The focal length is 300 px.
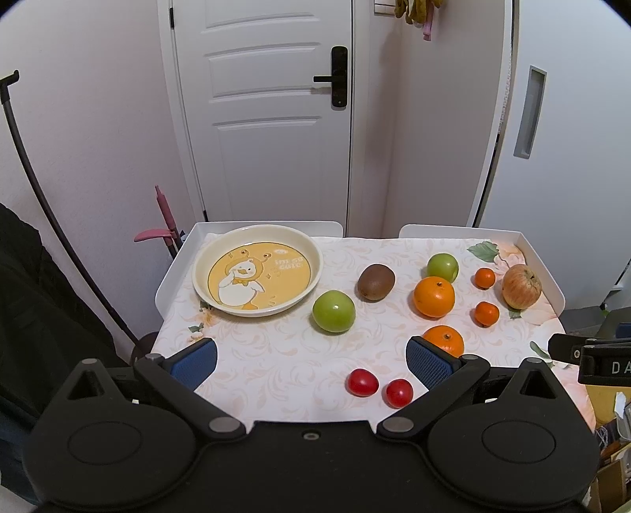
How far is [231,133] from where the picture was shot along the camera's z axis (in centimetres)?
120.0

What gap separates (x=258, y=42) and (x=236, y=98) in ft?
0.89

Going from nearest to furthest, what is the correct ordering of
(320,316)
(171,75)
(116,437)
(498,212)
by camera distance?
(116,437)
(320,316)
(498,212)
(171,75)

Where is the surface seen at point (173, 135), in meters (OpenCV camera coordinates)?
(-0.644, -0.647, 1.160)

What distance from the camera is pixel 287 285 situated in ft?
1.44

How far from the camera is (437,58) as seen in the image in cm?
58.4

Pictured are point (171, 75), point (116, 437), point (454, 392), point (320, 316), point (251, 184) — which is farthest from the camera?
point (251, 184)

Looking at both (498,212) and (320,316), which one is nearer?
(320,316)

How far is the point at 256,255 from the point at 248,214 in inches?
42.42

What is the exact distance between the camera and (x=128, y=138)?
83.9 cm

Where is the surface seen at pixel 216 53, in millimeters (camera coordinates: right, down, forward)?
(-402, -926, 939)

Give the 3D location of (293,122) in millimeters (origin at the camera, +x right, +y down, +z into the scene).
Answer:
(-80, -656, 1166)

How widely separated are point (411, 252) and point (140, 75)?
114.5cm

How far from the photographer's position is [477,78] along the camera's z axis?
1.401 ft

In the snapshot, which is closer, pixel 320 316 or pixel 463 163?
pixel 320 316

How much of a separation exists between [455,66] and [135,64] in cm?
107.0

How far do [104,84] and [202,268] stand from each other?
805 mm

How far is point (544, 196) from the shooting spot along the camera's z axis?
0.51 m

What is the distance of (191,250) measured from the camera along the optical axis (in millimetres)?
481

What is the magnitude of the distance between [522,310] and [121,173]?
3.879ft

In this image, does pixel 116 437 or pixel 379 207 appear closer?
pixel 116 437

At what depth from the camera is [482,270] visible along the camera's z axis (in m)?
0.43

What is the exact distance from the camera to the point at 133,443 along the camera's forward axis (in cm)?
4.7
